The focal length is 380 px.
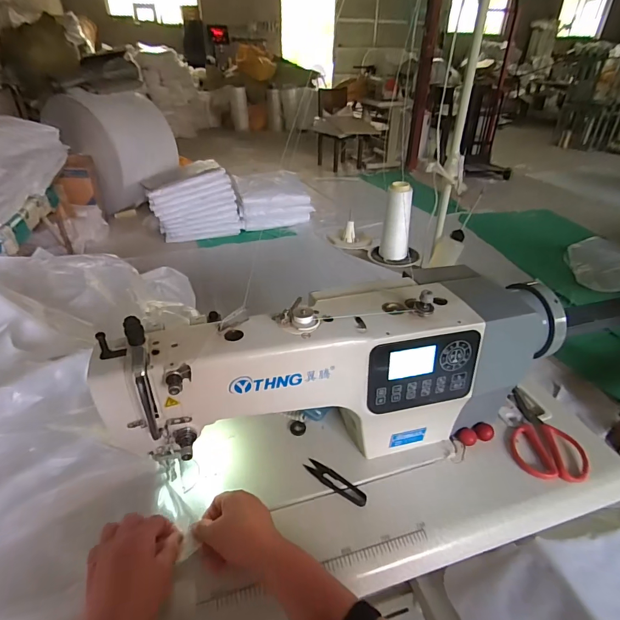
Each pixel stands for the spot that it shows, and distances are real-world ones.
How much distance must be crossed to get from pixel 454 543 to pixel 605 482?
25.8 cm

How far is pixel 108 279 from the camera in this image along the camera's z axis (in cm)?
139.4

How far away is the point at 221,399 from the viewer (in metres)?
0.441

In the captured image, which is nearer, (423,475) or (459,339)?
(459,339)

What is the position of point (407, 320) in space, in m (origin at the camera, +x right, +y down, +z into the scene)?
(0.123, 0.013, 0.483)

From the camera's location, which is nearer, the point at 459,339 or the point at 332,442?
the point at 459,339

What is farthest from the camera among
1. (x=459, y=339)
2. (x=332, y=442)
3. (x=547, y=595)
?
(x=547, y=595)

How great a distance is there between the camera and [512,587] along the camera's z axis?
2.450ft

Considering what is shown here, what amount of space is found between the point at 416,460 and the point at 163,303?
1.235 meters

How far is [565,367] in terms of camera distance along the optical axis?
1825 millimetres

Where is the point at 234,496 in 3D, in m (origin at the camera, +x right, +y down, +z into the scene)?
(-0.091, 0.224, 0.461)

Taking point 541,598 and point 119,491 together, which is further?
point 541,598

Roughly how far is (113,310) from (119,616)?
1.060 metres

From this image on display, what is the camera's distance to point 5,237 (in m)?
1.805

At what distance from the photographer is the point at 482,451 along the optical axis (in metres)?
0.584

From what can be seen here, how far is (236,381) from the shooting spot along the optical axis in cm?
43.2

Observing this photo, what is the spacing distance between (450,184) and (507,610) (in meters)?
0.849

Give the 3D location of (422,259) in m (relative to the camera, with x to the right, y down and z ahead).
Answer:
(0.266, -0.120, 0.907)

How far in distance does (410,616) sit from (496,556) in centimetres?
42.5

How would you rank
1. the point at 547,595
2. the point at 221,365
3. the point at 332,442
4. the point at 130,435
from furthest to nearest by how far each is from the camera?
the point at 547,595 → the point at 332,442 → the point at 130,435 → the point at 221,365

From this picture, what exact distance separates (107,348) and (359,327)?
0.928ft

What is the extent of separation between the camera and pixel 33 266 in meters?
1.368

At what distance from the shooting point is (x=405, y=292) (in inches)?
21.08
